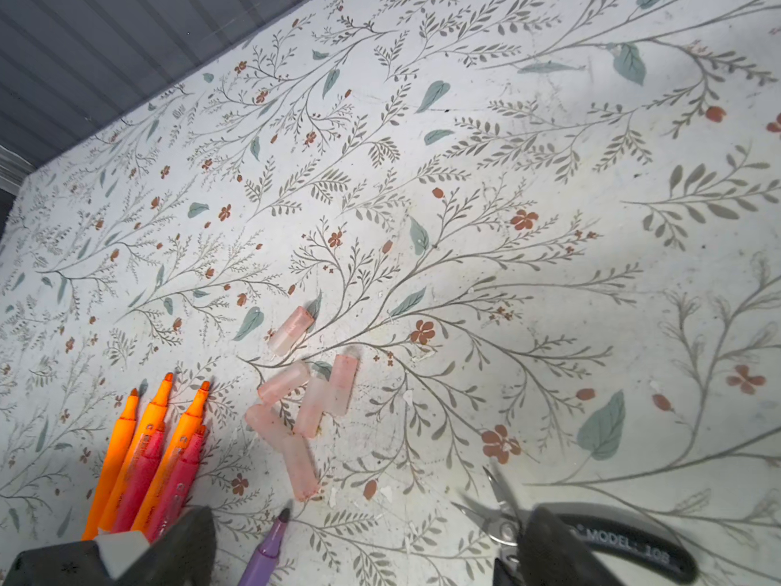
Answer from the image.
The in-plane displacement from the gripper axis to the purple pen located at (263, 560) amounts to 66 millimetres left and 142 millimetres down.
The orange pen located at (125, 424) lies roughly 318 millimetres from the fingertips.
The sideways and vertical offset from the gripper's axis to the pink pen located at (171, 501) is 147 millimetres left and 152 millimetres down.
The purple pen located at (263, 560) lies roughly 178 millimetres from the fingertips.
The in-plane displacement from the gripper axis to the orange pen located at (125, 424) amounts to 212 millimetres left and 140 millimetres down.
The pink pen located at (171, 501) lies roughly 248 millimetres from the fingertips.
